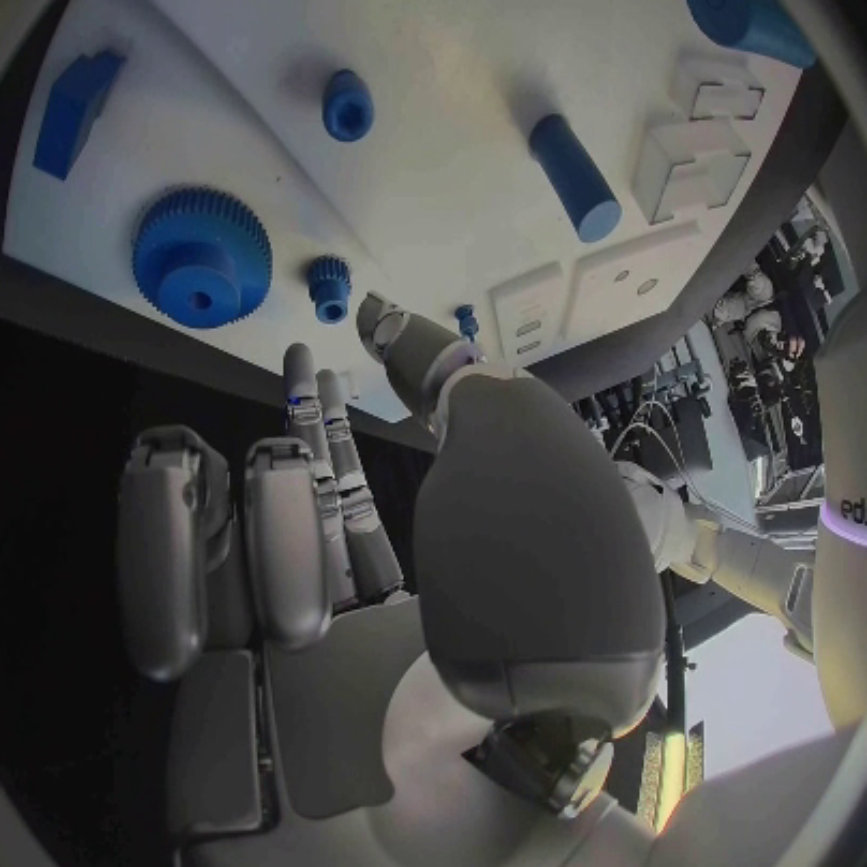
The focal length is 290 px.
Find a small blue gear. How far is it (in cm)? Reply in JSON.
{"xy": [331, 284], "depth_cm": 12.3}
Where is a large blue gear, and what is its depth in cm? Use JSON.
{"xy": [202, 254], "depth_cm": 8.3}
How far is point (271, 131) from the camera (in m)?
0.068
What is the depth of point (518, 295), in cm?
17.8
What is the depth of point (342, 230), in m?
0.115
